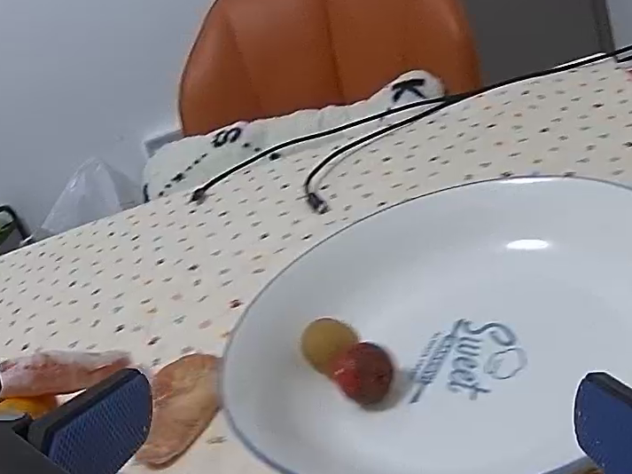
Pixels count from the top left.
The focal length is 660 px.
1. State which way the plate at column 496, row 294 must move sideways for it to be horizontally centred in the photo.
Left
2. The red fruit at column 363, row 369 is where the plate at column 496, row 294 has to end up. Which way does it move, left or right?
Left
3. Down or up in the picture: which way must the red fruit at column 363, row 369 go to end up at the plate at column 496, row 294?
Up
